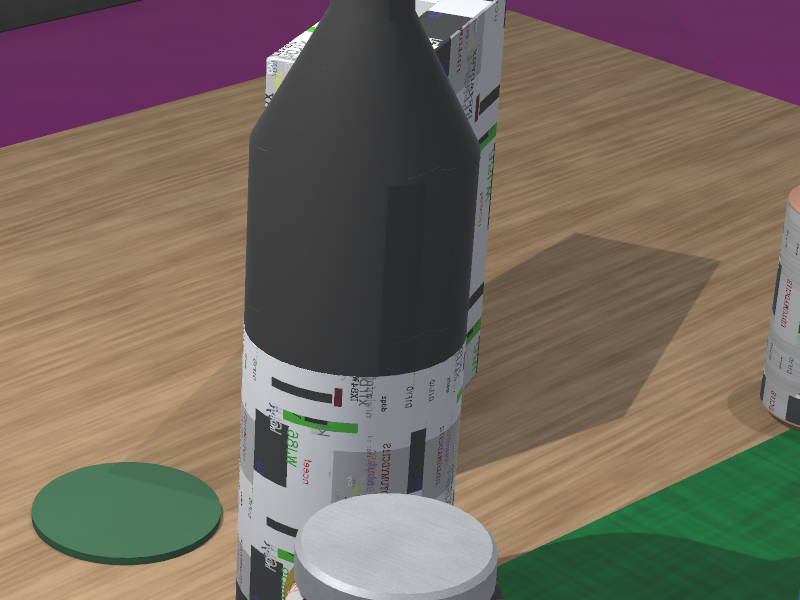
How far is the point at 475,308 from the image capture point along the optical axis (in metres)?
1.153

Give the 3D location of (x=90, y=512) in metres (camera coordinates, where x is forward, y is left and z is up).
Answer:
(1.020, 0.144, -0.099)

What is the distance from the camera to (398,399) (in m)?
0.834

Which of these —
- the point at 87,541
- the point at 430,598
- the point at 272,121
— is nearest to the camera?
the point at 430,598

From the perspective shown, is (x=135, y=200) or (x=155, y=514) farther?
(x=135, y=200)

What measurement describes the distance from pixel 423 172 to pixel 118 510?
11.85 inches

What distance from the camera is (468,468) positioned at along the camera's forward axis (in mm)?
1086

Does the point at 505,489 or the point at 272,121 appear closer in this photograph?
the point at 272,121

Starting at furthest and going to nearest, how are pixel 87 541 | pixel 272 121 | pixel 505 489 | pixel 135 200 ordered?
1. pixel 135 200
2. pixel 505 489
3. pixel 87 541
4. pixel 272 121

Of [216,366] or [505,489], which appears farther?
[216,366]

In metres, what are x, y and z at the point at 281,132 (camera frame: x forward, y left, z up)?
(0.807, 0.044, 0.062)

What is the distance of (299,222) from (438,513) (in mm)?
126

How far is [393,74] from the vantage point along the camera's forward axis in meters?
0.797

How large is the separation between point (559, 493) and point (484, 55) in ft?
0.714

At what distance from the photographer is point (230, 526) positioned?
102.3 centimetres

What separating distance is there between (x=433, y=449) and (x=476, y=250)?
29.1 cm

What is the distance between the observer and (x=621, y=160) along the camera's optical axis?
1486 mm

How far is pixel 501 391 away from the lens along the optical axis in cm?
116.4

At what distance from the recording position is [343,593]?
70.6 cm

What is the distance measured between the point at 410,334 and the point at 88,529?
25.2 centimetres

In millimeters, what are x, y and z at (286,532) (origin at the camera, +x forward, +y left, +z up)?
(862, 45, -91)

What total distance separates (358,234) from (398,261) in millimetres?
19

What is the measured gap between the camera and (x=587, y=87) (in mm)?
1619
